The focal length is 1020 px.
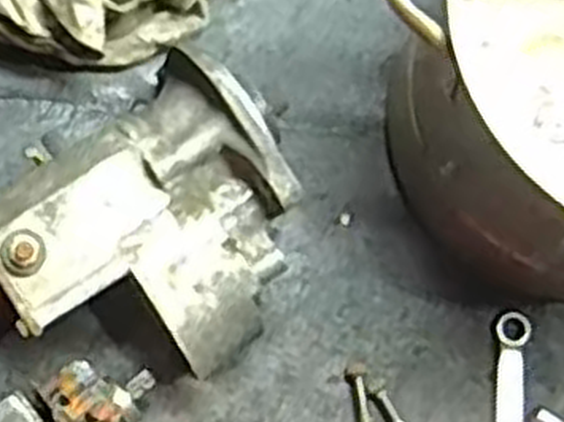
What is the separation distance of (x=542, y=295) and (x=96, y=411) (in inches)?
10.28

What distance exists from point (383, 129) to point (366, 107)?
0.67 inches

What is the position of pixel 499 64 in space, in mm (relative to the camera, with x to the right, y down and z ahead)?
(132, -90, 638)

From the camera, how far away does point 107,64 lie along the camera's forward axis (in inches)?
23.65

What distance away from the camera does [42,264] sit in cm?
50.1

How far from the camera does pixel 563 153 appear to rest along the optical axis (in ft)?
2.080

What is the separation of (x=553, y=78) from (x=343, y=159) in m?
0.141

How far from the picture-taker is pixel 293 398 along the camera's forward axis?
1.910ft

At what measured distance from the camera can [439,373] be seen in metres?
0.593

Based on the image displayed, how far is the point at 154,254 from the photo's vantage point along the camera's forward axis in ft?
1.671

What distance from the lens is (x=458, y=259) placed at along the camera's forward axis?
23.85 inches

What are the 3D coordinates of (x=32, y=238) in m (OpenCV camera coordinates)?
(-0.123, 0.014, 0.492)

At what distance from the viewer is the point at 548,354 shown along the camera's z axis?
59.7 cm

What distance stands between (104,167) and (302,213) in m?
0.144

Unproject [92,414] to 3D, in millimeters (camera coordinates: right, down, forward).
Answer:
(-94, 102, 505)

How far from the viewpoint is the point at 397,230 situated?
0.611m

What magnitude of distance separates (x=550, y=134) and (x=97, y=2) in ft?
0.933
